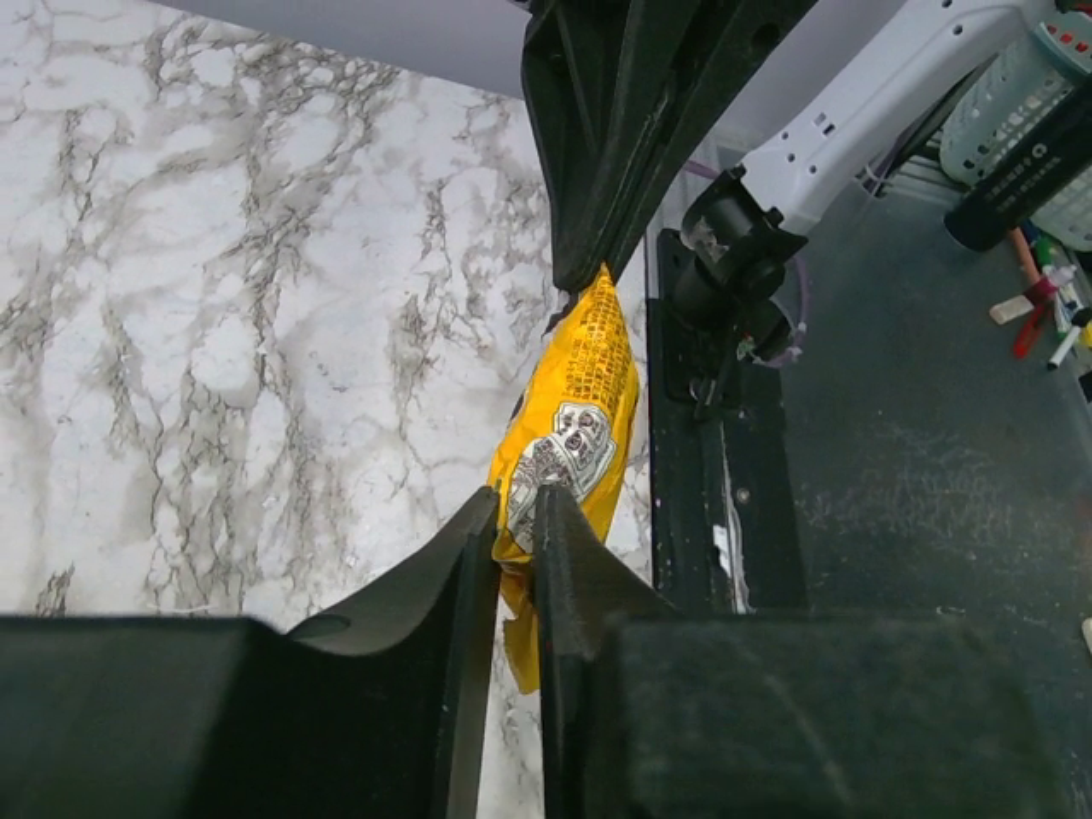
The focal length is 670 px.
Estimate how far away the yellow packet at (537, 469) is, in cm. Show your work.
Real span ≈ 3.2 cm
Edges: (494, 455), (616, 496)
Span in the image = √((616 - 494)² + (496 - 455)²) = 129 px
Distance = focal length · real span / span in the image = 670 · 3.2 / 129 = 16.6 cm
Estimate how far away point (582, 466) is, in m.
0.151
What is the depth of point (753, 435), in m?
0.579
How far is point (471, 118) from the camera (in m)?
0.687
